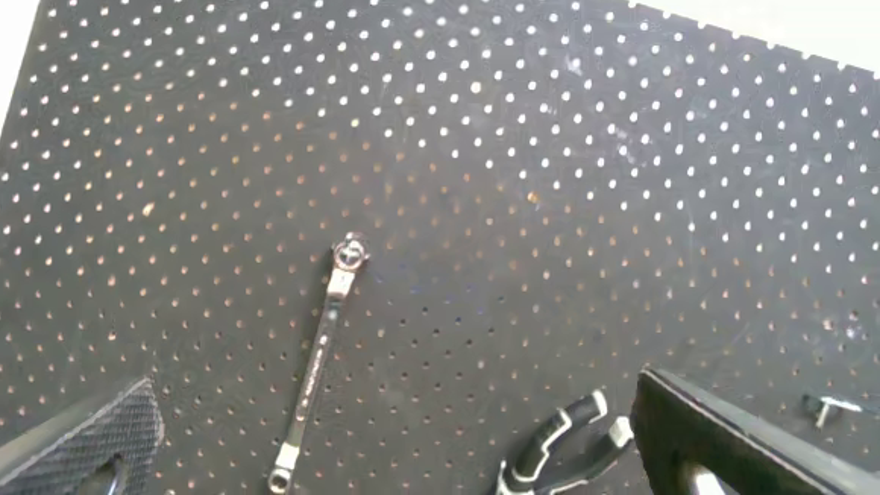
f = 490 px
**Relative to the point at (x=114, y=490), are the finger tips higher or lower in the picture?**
Higher

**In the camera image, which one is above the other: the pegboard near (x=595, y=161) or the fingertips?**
The pegboard near (x=595, y=161)

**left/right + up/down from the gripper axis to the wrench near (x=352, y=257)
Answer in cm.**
Left 4 cm, then down 11 cm

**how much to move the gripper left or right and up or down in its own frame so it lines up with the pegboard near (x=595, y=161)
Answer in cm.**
Right 14 cm, then down 5 cm

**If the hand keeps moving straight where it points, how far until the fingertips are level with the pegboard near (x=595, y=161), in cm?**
28 cm

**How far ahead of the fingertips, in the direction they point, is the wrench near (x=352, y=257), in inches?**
9 in

